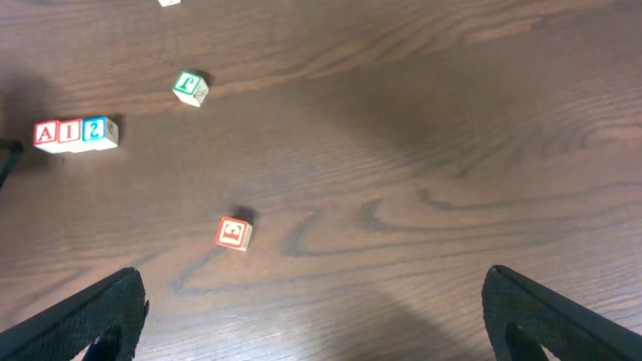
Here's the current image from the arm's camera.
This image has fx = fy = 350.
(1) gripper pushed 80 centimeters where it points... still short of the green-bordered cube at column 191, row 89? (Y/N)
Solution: N
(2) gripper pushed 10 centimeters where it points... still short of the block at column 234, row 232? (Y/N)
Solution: Y
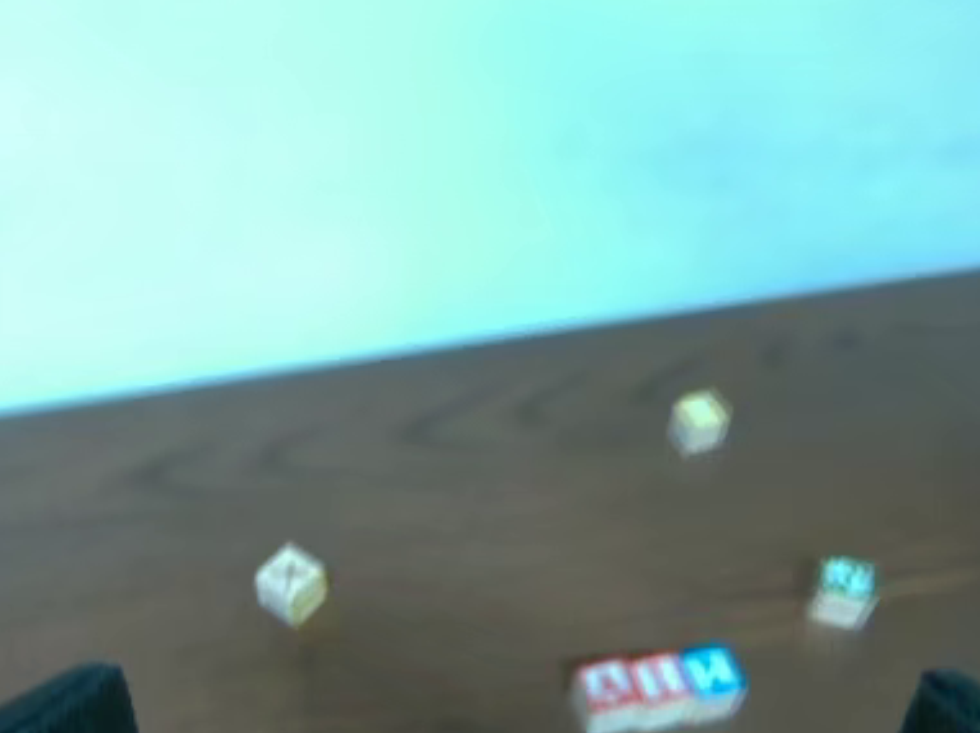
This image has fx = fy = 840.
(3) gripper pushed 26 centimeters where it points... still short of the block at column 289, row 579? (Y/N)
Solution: Y
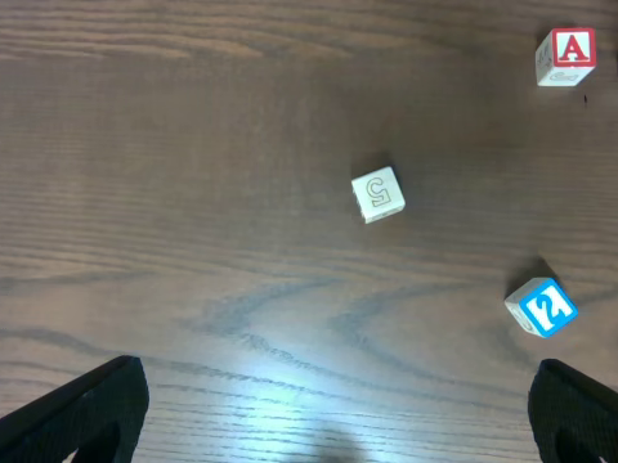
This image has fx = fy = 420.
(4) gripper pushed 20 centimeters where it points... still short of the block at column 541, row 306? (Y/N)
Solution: N
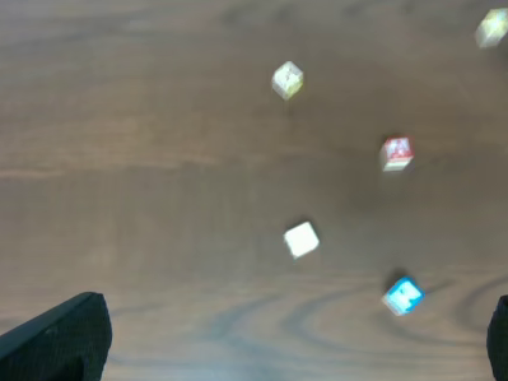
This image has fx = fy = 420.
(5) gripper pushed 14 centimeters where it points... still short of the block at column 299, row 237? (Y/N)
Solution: Y
